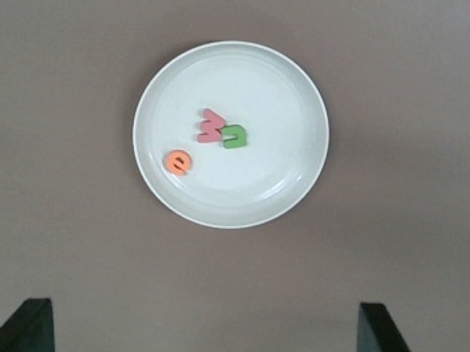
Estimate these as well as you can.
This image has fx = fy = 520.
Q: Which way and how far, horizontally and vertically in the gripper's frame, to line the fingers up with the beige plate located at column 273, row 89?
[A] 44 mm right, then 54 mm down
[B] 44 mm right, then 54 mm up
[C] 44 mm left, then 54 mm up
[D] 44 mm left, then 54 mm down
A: [B]
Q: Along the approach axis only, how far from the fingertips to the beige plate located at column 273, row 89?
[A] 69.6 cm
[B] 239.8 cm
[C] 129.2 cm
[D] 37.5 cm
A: [D]
